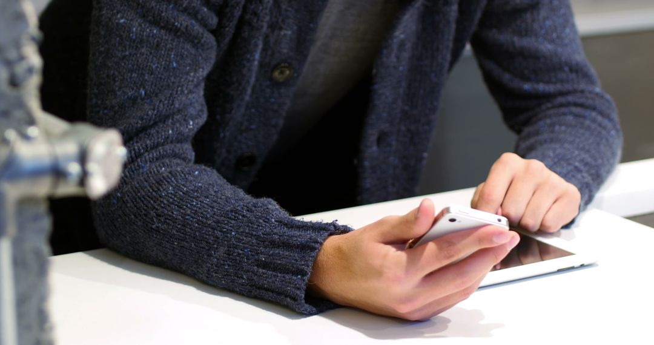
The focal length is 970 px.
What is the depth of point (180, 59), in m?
1.003
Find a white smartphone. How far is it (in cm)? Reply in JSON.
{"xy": [458, 222], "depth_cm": 79.1}
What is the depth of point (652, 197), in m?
1.176
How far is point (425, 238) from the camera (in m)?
0.815
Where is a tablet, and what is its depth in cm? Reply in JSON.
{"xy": [537, 259], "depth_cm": 94.8}
